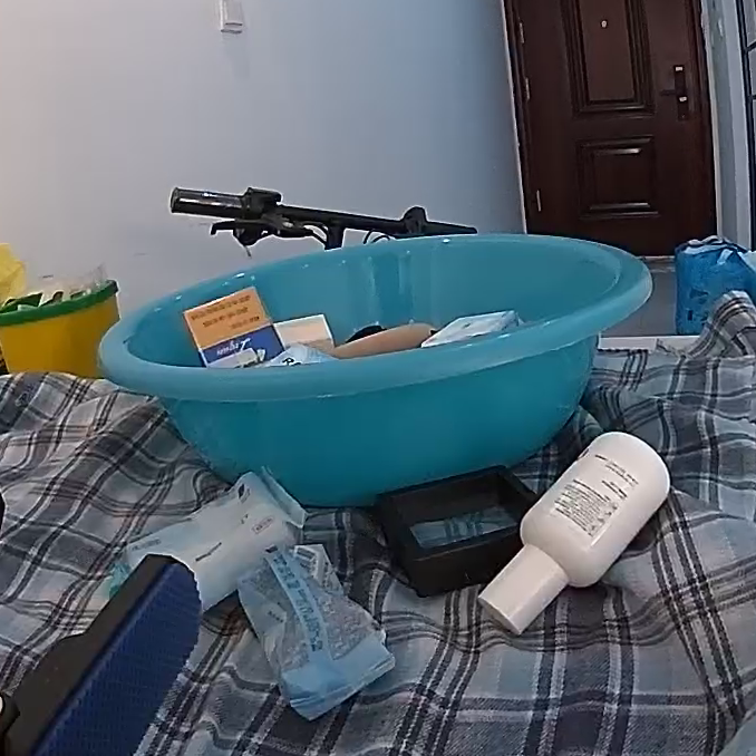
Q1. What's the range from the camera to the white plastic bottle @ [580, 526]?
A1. 250 millimetres

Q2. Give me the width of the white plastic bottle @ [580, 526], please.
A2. 38 millimetres

